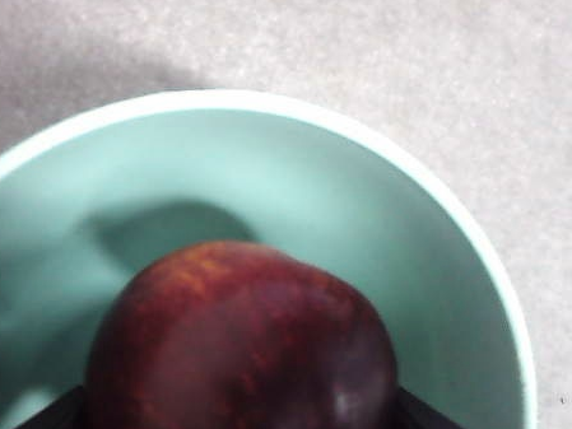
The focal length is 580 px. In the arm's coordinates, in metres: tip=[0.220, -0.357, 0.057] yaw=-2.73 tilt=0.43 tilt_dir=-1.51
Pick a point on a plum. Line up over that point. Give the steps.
Plum: pixel (241, 400)
Where the gripper would land: (239, 399)
Error right in the picture ≈ -0.006 m
Error up in the picture ≈ 0.007 m
Picture right, in the arm's axes = (cos(yaw), sin(yaw)) = (cos(-2.73), sin(-2.73)) = (-0.916, -0.400)
Picture up, in the arm's axes = (-sin(yaw), cos(yaw)) = (0.400, -0.916)
Move = error right × picture right + error up × picture up = -0.006 × (-0.916, -0.400) + 0.007 × (0.400, -0.916) = (0.008, -0.004) m
New position = tip + move = (0.220, -0.357) + (0.008, -0.004) = (0.228, -0.361) m
Distance to move = √(0.008² + (-0.004)²) = 0.009 m
Already lined up (within 0.02 m)? 0.009 < 0.02, so yes
